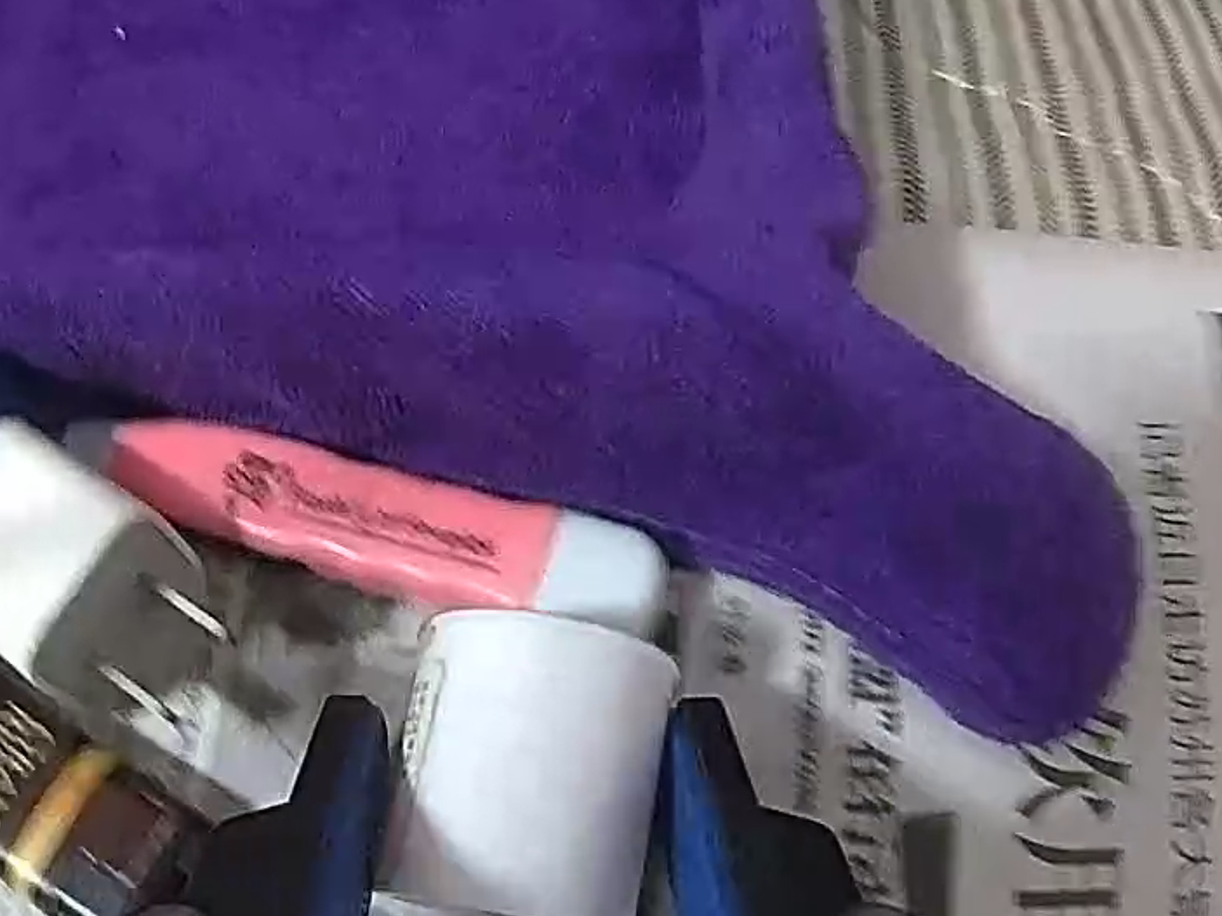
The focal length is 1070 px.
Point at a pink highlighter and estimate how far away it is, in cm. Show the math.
Location: (360, 525)
Endpoints: (349, 584), (378, 468)
Size in the image = √((378 - 349)² + (584 - 468)²) = 120 px
Physical size ≈ 1.5 cm
Distance from the camera = focal length × physical size / size in the image = 1070 × 1.5 / 120 = 13.4 cm
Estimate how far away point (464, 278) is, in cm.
11.8
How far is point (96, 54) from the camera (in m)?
0.201
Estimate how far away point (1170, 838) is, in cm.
11.1
